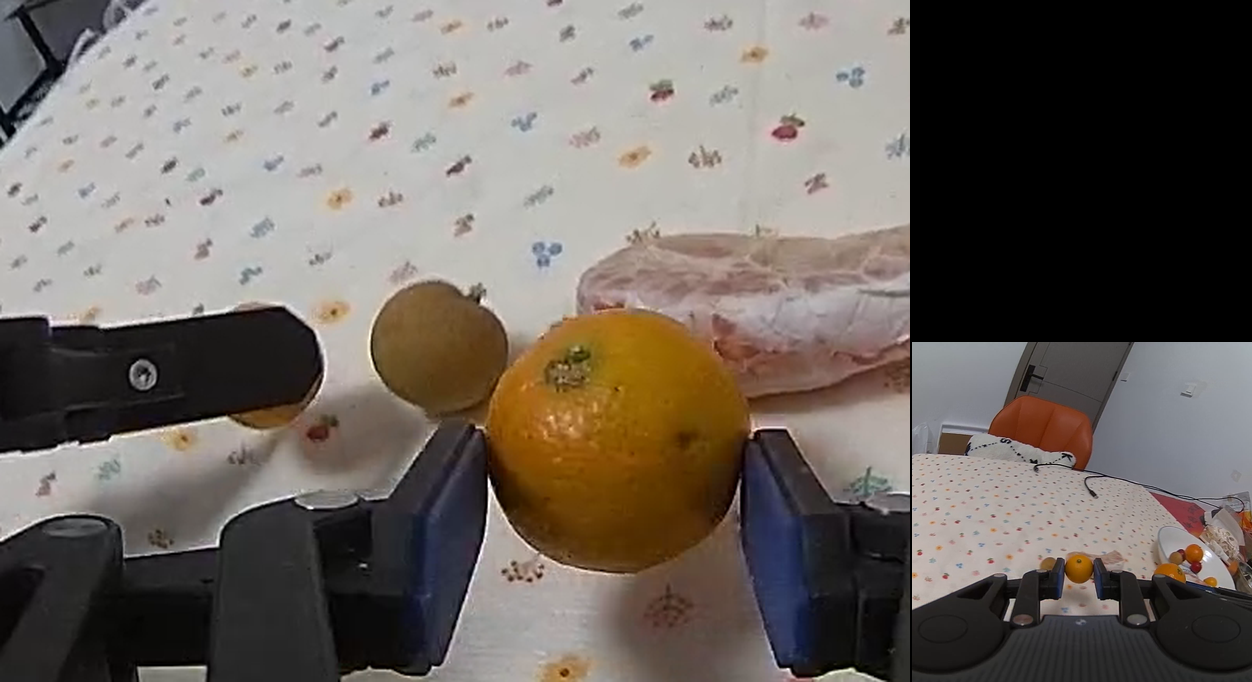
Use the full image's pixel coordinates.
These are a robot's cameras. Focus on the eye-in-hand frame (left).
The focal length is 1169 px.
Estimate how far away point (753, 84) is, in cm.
28.8
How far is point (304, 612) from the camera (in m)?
0.07
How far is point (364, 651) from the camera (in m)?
0.09
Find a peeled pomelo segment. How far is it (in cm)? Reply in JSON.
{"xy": [807, 298], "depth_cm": 19.2}
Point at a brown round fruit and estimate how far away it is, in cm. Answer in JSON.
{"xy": [437, 344], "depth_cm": 21.8}
